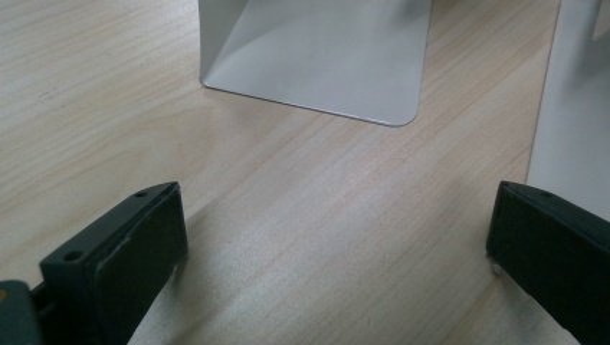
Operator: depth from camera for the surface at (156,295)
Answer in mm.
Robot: Looks like 73 millimetres.
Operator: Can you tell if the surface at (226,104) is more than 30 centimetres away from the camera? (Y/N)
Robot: N.
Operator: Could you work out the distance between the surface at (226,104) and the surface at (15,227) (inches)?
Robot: Just about 3.2 inches.
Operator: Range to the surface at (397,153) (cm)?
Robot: About 11.4 centimetres from the camera.
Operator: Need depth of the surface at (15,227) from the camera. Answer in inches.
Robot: Roughly 3.9 inches.
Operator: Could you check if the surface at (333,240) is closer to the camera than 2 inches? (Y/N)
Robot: N.
